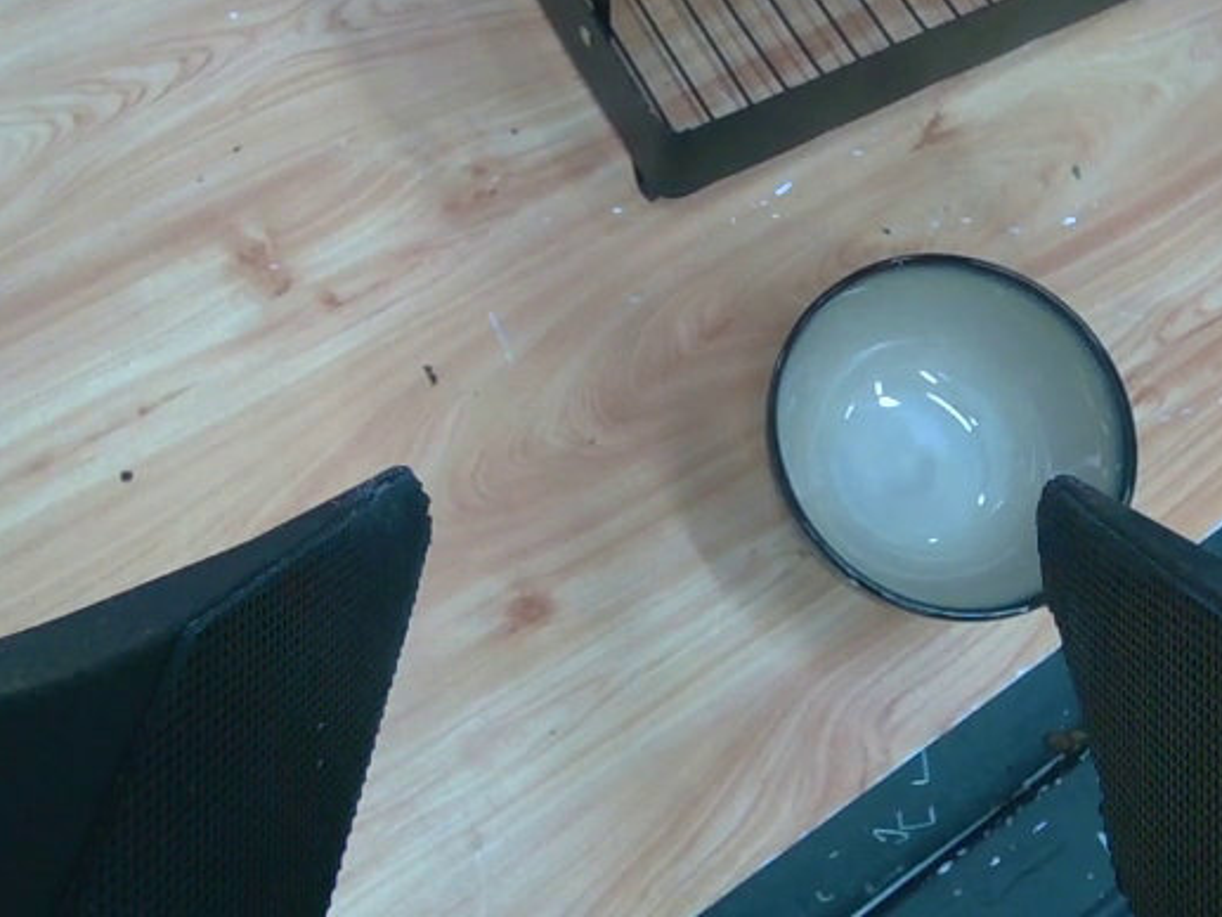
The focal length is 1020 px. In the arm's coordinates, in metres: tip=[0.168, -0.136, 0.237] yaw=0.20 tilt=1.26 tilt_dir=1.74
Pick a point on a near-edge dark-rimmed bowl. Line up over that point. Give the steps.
Near-edge dark-rimmed bowl: pixel (1102, 391)
Spot straight below the gripper: (664, 653)
Error right in the image: about 0.142 m
Error up in the image: about 0.083 m
Image right, in the arm's axes = (cos(yaw), sin(yaw)) = (cos(0.20), sin(0.20)) = (0.980, 0.199)
Image up, in the arm's axes = (-sin(yaw), cos(yaw)) = (-0.199, 0.980)
Move = error right * image right + error up * image up = 0.142 * (0.980, 0.199) + 0.083 * (-0.199, 0.980) = (0.123, 0.110) m
New position = tip + move = (0.168, -0.136) + (0.123, 0.110) = (0.291, -0.026) m
Distance to move = sqrt(0.123^2 + 0.110^2) = 0.165 m
Lined up before moving (within 0.02 m)? 0.165 >= 0.02, so no
